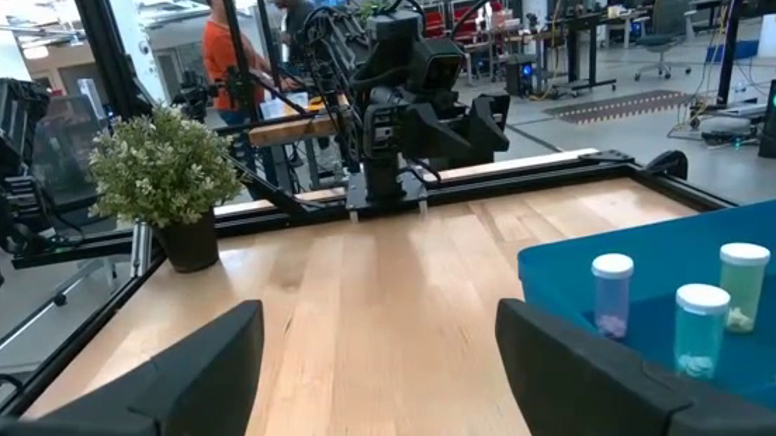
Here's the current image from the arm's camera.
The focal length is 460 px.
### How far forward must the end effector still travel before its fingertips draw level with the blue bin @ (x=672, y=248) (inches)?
10.4 in.

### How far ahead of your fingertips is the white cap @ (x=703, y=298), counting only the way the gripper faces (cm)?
16.1 cm.

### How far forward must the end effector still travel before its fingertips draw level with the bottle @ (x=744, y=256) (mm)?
203 mm.

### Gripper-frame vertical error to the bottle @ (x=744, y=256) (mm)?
Down by 67 mm.

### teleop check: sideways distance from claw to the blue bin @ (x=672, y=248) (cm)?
Right by 26.4 cm.

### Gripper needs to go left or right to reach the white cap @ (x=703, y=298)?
Right.

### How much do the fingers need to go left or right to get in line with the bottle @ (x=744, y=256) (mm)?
Right by 270 mm.

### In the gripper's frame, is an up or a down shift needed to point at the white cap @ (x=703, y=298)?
Down.

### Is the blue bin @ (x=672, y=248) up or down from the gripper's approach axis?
Down.

